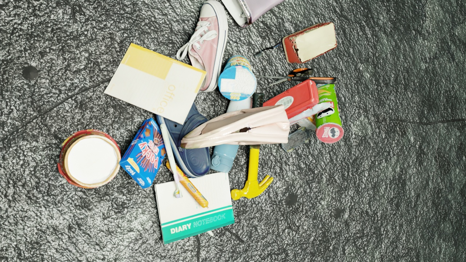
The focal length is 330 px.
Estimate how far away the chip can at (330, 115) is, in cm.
97.6
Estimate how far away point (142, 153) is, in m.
0.762
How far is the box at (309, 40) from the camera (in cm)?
102.4
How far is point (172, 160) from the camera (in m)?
0.802
